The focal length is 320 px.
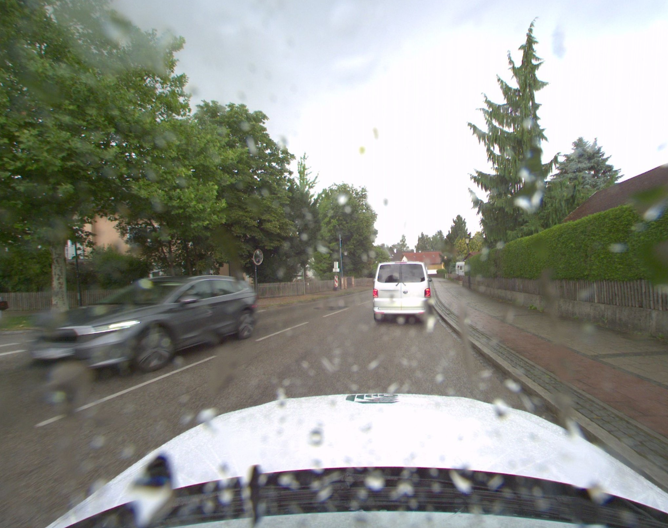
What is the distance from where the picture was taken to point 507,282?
1354 cm

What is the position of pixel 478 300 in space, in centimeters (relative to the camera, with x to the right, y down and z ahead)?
(707, 174, 1482)

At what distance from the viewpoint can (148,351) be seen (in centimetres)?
573

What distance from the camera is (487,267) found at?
16.9m

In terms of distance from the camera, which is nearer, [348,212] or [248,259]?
[248,259]

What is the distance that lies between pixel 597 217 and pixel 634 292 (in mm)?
2016

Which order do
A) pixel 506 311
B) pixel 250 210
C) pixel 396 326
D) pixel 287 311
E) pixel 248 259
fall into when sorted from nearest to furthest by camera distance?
1. pixel 396 326
2. pixel 506 311
3. pixel 287 311
4. pixel 250 210
5. pixel 248 259

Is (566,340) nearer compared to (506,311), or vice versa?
(566,340)

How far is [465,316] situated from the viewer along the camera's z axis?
9663mm

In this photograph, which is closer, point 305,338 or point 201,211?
point 305,338

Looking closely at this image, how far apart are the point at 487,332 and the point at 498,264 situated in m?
8.77

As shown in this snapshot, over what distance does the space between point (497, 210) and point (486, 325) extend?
11.4 metres

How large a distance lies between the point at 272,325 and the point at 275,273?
38.5 ft

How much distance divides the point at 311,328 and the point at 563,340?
20.7ft

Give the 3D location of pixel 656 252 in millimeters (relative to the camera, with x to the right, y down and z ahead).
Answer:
(5949, -213, 5267)

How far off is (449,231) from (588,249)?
162 ft

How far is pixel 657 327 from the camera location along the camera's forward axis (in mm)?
5206

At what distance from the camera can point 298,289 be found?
78.3 ft

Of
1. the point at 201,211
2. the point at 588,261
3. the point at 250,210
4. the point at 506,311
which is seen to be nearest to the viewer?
the point at 588,261

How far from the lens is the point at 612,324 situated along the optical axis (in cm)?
634

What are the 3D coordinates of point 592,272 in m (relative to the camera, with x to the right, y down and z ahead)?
(6.26, 0.20, 7.05)

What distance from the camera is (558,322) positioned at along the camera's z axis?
7.38 metres

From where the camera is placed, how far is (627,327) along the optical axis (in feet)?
19.5
